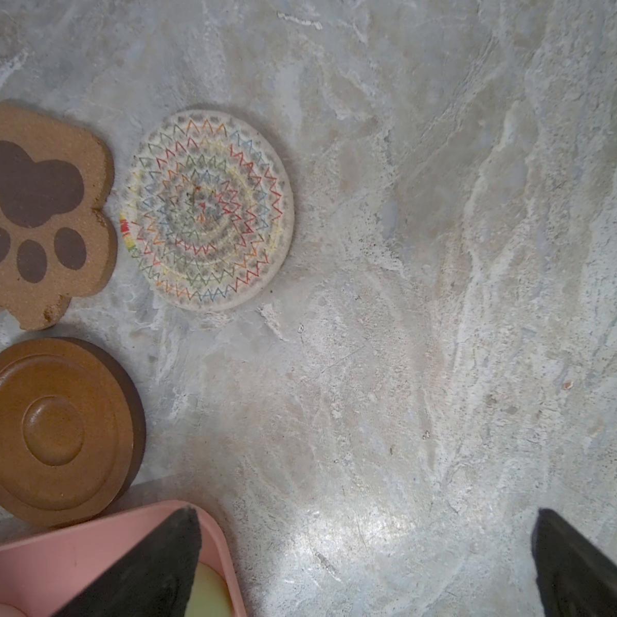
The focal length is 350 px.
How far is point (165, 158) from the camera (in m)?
0.209
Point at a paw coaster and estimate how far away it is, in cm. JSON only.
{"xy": [26, 214], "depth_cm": 21.6}
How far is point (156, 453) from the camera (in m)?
0.222
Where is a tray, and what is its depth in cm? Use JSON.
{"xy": [16, 577], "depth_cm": 22.8}
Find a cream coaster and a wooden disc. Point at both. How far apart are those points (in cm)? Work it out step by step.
Cream coaster: at (206, 209), depth ≈ 20.8 cm
Wooden disc: at (52, 428), depth ≈ 22.3 cm
Offset across the image ≈ 16.5 cm
Depth offset = 22.3 − 20.8 = 1.5 cm
Distance = √(offset across the image² + depth offset²) = √(16.5² + 1.5²) = 16.6 cm
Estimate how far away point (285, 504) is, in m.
0.217
